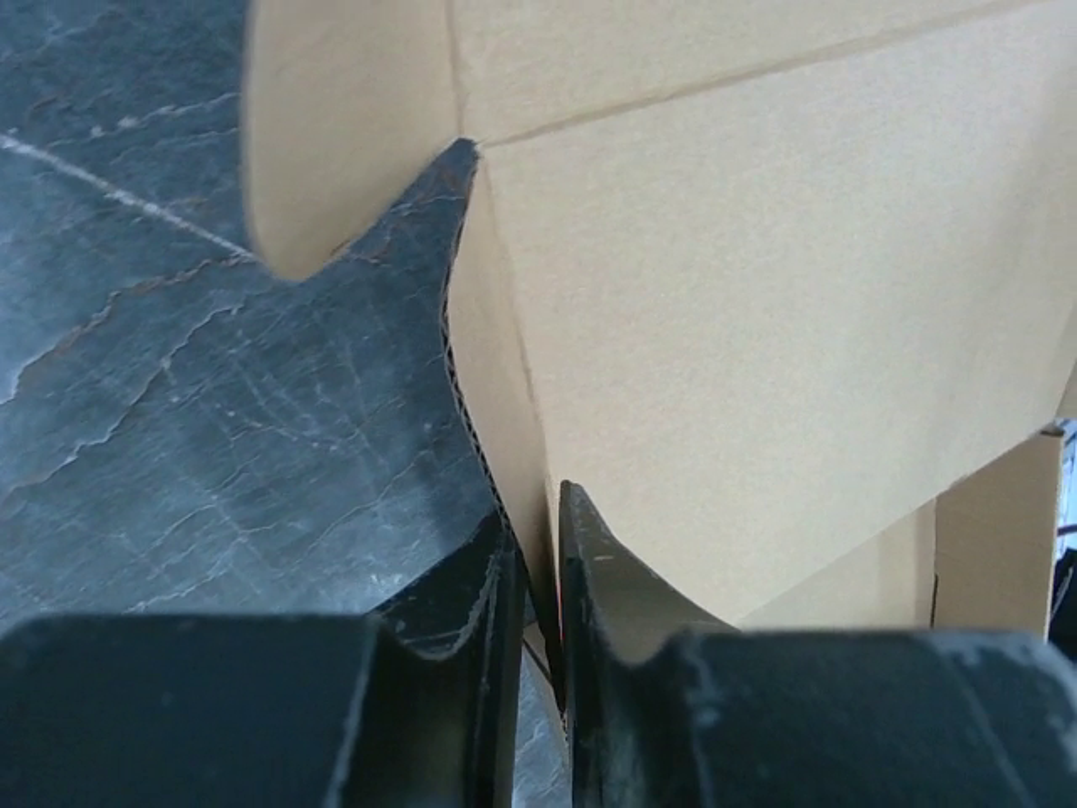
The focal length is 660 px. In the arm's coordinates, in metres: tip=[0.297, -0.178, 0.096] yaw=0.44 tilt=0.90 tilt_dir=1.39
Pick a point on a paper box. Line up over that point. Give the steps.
Paper box: at (764, 285)
Where the gripper would land: (387, 423)
Error right in the image ≈ 0.108 m
Error up in the image ≈ 0.044 m
Image right, in the arm's axes = (cos(yaw), sin(yaw)) = (cos(0.44), sin(0.44)) = (0.905, 0.426)
Image up, in the arm's axes = (-sin(yaw), cos(yaw)) = (-0.426, 0.905)
Move = error right × image right + error up × image up = 0.108 × (0.905, 0.426) + 0.044 × (-0.426, 0.905) = (0.079, 0.086) m
Goal = tip + move = (0.297, -0.178) + (0.079, 0.086) = (0.376, -0.092) m
Distance to move = √(0.079² + 0.086²) = 0.117 m
Lined up before moving (within 0.02 m)? 0.117 ≥ 0.02, so no
